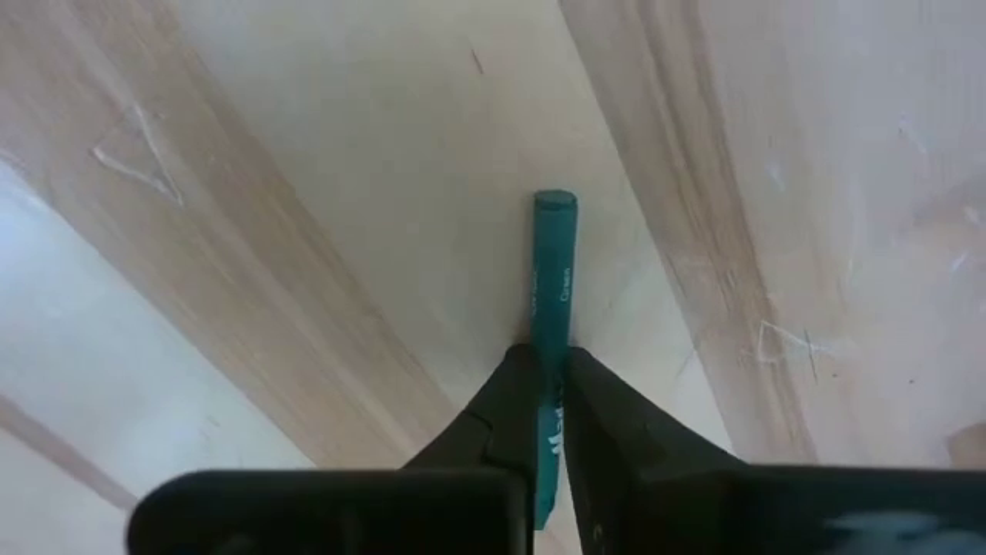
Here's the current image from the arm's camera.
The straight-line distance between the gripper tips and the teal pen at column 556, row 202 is 39 mm.
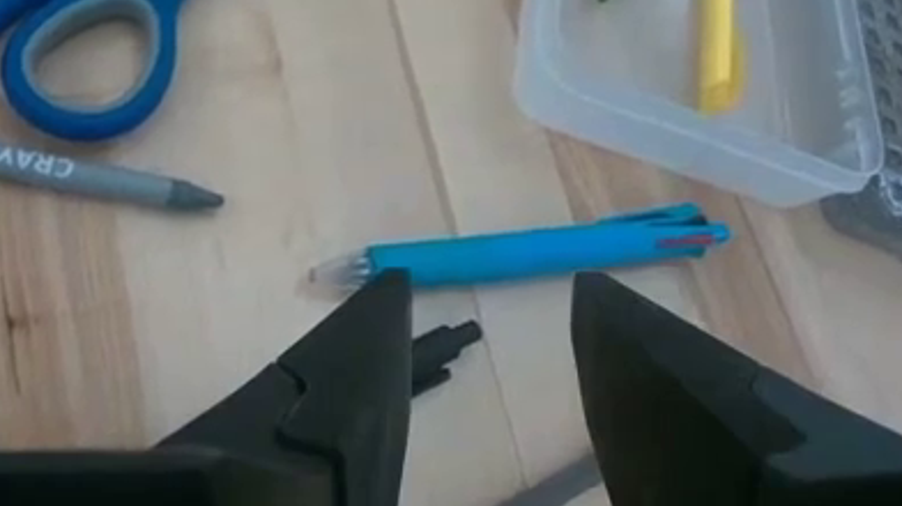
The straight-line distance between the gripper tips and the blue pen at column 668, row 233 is 153 mm.
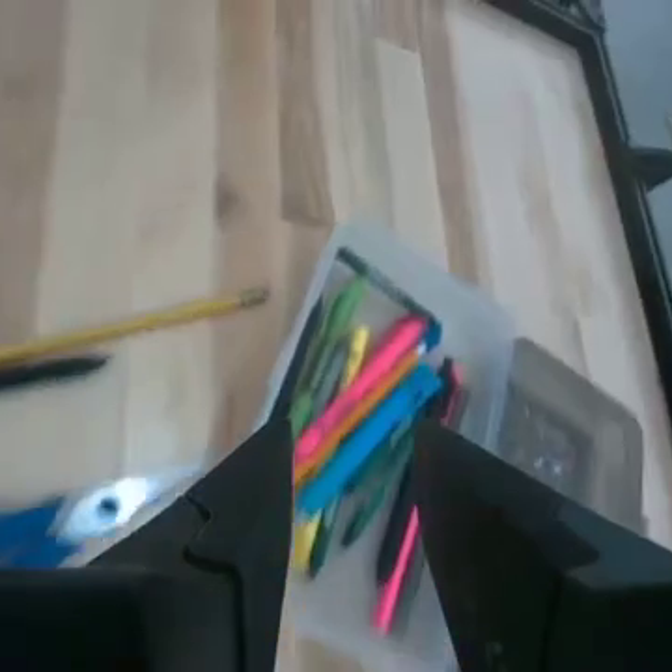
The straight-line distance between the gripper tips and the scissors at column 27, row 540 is 193 mm.
